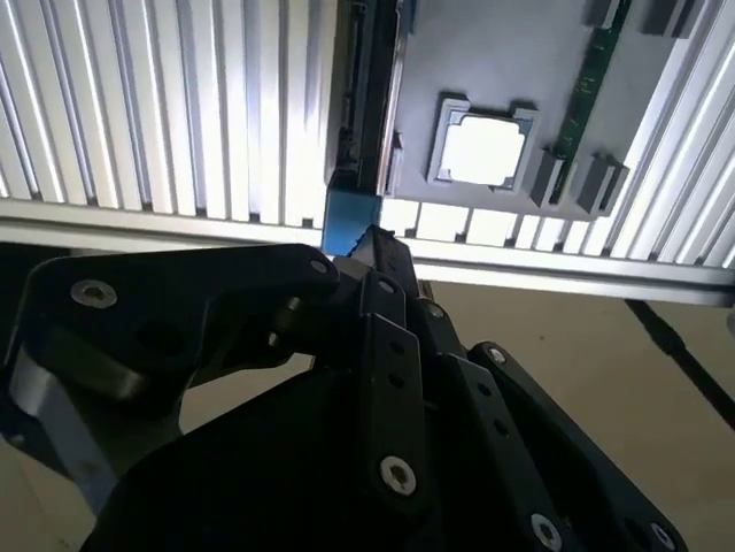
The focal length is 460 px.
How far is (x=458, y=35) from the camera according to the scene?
10.63 inches

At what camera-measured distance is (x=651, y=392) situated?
1468 millimetres

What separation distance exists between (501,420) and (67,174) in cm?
36.3

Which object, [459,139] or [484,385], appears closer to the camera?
[484,385]

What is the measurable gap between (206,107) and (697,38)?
0.315 metres

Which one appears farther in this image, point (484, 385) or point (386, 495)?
point (484, 385)

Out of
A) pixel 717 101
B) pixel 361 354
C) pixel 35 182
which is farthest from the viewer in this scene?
pixel 35 182

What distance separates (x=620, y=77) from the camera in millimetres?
282

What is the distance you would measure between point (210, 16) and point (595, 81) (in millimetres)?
239

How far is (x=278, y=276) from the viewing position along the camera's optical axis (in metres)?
0.101

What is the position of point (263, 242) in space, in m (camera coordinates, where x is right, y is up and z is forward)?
(-0.082, 0.026, 0.369)

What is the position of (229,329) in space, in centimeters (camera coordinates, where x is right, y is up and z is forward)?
(-2.9, -1.2, 9.6)

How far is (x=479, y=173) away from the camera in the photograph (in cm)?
30.7

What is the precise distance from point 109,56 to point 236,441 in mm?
314

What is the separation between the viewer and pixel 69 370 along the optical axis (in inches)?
2.53

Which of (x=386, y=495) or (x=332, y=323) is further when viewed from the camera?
(x=332, y=323)

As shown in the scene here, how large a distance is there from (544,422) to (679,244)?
0.335 meters

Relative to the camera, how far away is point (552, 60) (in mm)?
277

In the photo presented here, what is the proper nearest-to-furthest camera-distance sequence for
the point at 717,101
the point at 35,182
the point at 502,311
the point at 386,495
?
the point at 386,495 → the point at 717,101 → the point at 35,182 → the point at 502,311

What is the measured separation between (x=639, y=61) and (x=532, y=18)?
7.4 centimetres

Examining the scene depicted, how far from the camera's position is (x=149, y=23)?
28.2 centimetres

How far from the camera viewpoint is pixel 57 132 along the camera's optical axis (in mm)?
318

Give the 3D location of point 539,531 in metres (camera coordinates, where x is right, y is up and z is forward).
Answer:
(0.025, -0.037, 0.065)
